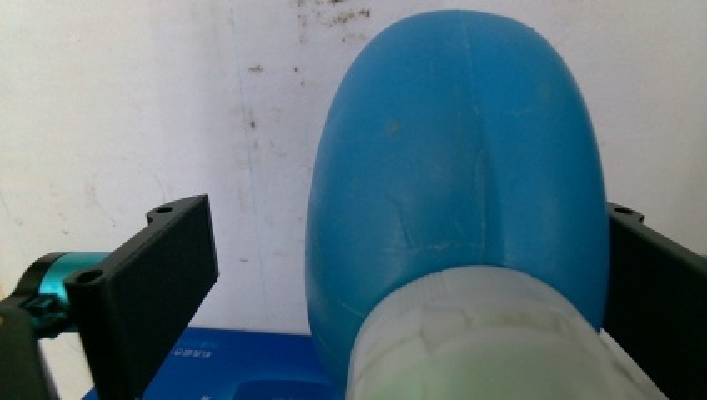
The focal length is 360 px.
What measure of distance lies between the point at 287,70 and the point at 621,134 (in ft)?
0.633

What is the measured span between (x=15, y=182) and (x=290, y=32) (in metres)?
0.213

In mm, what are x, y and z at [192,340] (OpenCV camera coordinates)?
(-115, 100, 256)

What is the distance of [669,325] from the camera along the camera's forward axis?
68mm

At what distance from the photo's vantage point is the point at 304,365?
9.23 inches

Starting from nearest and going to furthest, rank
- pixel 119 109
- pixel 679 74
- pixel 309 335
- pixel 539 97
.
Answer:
pixel 539 97 → pixel 679 74 → pixel 119 109 → pixel 309 335

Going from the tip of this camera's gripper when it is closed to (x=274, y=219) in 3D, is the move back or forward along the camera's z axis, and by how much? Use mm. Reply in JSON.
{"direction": "forward", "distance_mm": 125}

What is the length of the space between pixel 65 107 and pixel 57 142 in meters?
0.025

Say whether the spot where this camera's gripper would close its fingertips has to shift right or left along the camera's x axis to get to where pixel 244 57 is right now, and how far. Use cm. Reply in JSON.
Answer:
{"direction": "left", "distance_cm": 7.2}

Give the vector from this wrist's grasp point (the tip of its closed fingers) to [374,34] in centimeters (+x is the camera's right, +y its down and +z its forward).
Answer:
(0.1, -9.2, 8.5)

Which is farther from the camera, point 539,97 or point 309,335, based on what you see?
point 309,335

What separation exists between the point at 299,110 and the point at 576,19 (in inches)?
6.14

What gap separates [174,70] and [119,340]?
19.0 centimetres

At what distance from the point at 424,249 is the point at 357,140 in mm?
20

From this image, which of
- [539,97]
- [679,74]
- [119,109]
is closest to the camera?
[539,97]

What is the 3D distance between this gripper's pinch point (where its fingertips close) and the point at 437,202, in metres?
0.060

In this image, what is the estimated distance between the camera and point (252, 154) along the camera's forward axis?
8.79 inches

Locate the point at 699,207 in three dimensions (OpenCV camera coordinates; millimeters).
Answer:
(206, 4, 214)

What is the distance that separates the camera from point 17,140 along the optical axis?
0.232 metres

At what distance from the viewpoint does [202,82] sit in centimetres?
21.1

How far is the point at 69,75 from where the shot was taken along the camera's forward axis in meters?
0.216

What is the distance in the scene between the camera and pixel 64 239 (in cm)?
25.4

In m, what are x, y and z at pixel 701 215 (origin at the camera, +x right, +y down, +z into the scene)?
(0.208, 0.009, 0.216)

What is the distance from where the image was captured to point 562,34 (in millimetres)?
190

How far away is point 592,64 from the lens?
193 millimetres

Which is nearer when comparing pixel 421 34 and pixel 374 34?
pixel 421 34

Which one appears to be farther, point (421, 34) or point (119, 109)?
point (119, 109)
